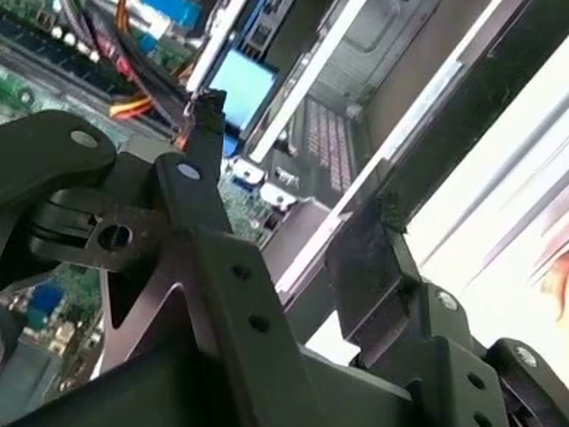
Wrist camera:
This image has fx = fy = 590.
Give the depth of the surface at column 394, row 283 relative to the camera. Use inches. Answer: 4.9 in
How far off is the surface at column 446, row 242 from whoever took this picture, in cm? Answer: 44.2 cm
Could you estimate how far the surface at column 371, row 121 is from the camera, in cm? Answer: 35.7 cm
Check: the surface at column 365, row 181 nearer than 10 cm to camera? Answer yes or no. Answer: no
